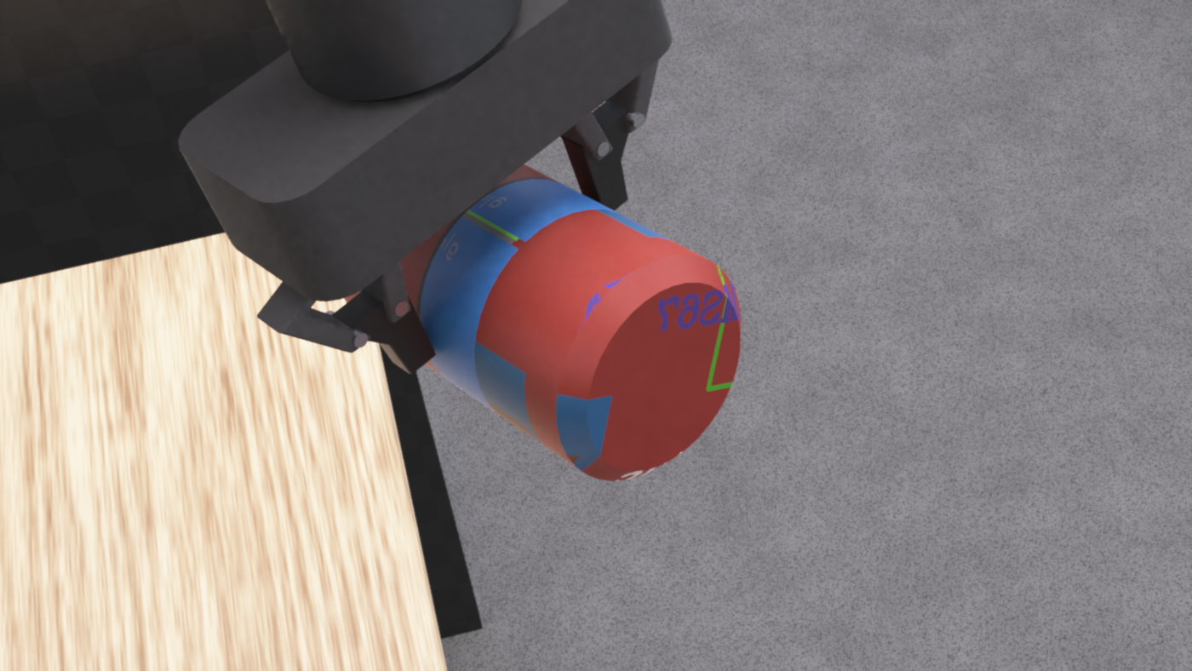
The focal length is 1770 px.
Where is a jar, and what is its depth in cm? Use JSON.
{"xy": [577, 324], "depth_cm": 47.4}
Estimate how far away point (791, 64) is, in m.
2.021
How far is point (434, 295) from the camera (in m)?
0.514
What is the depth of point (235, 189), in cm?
44.9
